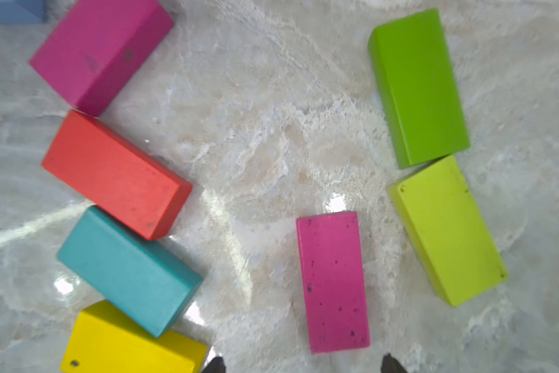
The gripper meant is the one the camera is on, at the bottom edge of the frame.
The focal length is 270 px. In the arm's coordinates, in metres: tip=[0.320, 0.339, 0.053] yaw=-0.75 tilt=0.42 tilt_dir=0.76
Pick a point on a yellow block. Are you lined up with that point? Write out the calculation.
Yellow block: pixel (129, 355)
Going straight down, the gripper lands at: (307, 332)
Error right in the picture: about -0.082 m
Error up in the picture: about -0.011 m
Picture right, in the arm's axes = (cos(yaw), sin(yaw)) = (cos(-0.75), sin(-0.75)) = (0.732, -0.682)
Picture up, in the arm's axes = (-sin(yaw), cos(yaw)) = (0.682, 0.732)
Move = error right * picture right + error up * picture up = -0.082 * (0.732, -0.682) + (-0.011) * (0.682, 0.732) = (-0.068, 0.048) m
Target = tip + move = (0.320, 0.339) + (-0.068, 0.048) = (0.252, 0.387) m
Length of the move = sqrt((-0.068)^2 + 0.048^2) = 0.083 m
Lined up (within 0.02 m)? 0.083 >= 0.02, so no
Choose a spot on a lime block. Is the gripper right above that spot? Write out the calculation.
Lime block: pixel (446, 231)
Going straight down, the gripper lands at: (307, 332)
Error right in the picture: about 0.062 m
Error up in the picture: about 0.044 m
Picture right, in the arm's axes = (cos(yaw), sin(yaw)) = (cos(-0.75), sin(-0.75)) = (0.732, -0.682)
Picture up, in the arm's axes = (-sin(yaw), cos(yaw)) = (0.682, 0.732)
Move = error right * picture right + error up * picture up = 0.062 * (0.732, -0.682) + 0.044 * (0.682, 0.732) = (0.075, -0.010) m
Target = tip + move = (0.320, 0.339) + (0.075, -0.010) = (0.395, 0.329) m
Length of the move = sqrt(0.075^2 + (-0.010)^2) = 0.076 m
Lined up (within 0.02 m)? 0.076 >= 0.02, so no
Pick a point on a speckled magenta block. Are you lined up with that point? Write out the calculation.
Speckled magenta block: pixel (333, 281)
Going straight down, the gripper lands at: (307, 332)
Error right in the picture: about 0.012 m
Error up in the picture: about 0.022 m
Picture right, in the arm's axes = (cos(yaw), sin(yaw)) = (cos(-0.75), sin(-0.75)) = (0.732, -0.682)
Picture up, in the arm's axes = (-sin(yaw), cos(yaw)) = (0.682, 0.732)
Move = error right * picture right + error up * picture up = 0.012 * (0.732, -0.682) + 0.022 * (0.682, 0.732) = (0.024, 0.008) m
Target = tip + move = (0.320, 0.339) + (0.024, 0.008) = (0.344, 0.347) m
Length of the move = sqrt(0.024^2 + 0.008^2) = 0.025 m
Lined up (within 0.02 m)? 0.025 >= 0.02, so no
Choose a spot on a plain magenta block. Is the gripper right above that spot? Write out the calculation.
Plain magenta block: pixel (100, 42)
Going straight down, the gripper lands at: (307, 332)
Error right in the picture: about -0.093 m
Error up in the picture: about 0.122 m
Picture right, in the arm's axes = (cos(yaw), sin(yaw)) = (cos(-0.75), sin(-0.75)) = (0.732, -0.682)
Picture up, in the arm's axes = (-sin(yaw), cos(yaw)) = (0.682, 0.732)
Move = error right * picture right + error up * picture up = -0.093 * (0.732, -0.682) + 0.122 * (0.682, 0.732) = (0.015, 0.153) m
Target = tip + move = (0.320, 0.339) + (0.015, 0.153) = (0.335, 0.492) m
Length of the move = sqrt(0.015^2 + 0.153^2) = 0.154 m
Lined up (within 0.02 m)? 0.154 >= 0.02, so no
